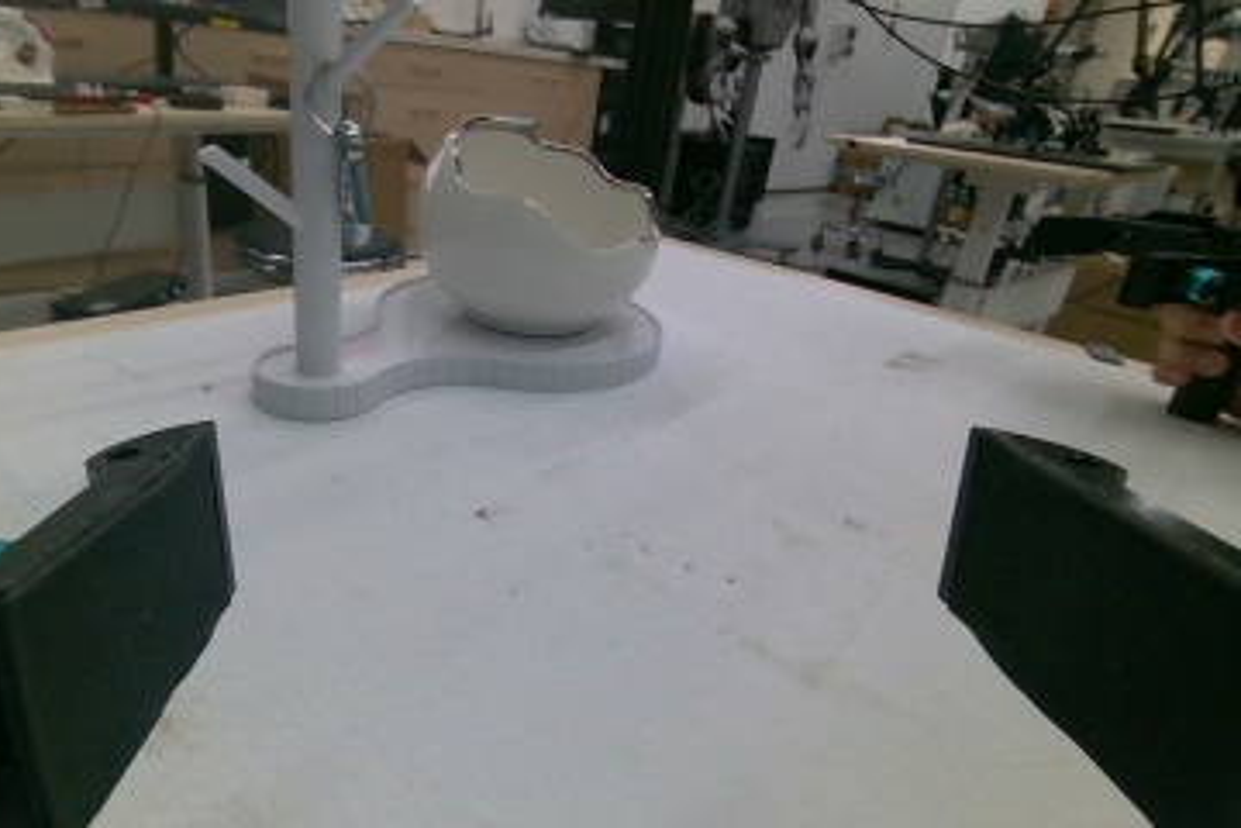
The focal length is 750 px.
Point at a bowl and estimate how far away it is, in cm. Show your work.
Location: (539, 232)
Edges: (427, 177), (631, 294)
Span in the image = sqrt((631 - 427)^2 + (294 - 177)^2) = 235 px
Real span: about 12.1 cm
Depth = focal length * real span / span in the image = 750 * 12.1 / 235 = 38.6 cm
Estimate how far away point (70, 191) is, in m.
1.748
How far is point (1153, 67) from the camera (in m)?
1.922
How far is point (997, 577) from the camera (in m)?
0.084
